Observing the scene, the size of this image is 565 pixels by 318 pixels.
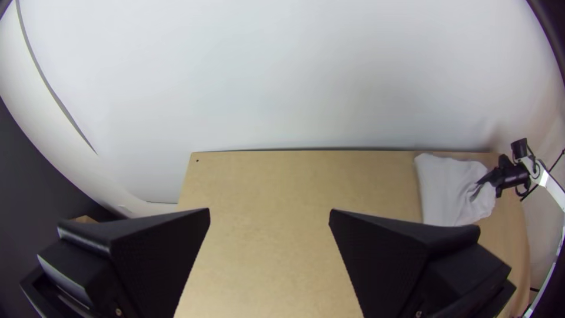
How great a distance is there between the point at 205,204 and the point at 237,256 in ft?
0.448

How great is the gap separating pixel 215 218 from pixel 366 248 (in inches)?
14.83

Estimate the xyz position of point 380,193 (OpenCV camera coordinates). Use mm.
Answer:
(252, 73, 412)

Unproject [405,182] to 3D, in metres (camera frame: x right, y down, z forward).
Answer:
(0.335, 0.052, 0.421)

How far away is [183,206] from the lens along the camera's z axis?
423mm

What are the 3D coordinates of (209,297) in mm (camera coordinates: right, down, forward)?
(-112, 254, 307)

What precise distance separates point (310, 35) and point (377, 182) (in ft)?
1.146

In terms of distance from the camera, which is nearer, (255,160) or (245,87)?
(245,87)

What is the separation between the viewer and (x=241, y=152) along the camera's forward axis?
1.646ft

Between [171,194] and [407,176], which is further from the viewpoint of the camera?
[171,194]

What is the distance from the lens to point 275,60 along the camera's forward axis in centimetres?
31.4

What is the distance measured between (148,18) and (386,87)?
1.510 ft

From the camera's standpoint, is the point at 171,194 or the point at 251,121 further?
the point at 171,194

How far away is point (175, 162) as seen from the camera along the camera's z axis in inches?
21.96

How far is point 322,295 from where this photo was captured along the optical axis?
0.299 meters

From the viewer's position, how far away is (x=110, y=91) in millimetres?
332

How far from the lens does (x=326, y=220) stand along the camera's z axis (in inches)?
15.26

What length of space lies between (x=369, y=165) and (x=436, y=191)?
0.215 meters

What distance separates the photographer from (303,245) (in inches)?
14.21

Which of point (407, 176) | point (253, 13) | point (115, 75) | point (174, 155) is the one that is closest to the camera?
point (253, 13)

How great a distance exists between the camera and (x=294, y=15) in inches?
9.66

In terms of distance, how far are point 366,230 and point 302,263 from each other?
1.036 ft

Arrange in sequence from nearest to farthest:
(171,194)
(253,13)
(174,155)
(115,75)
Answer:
1. (253,13)
2. (115,75)
3. (174,155)
4. (171,194)
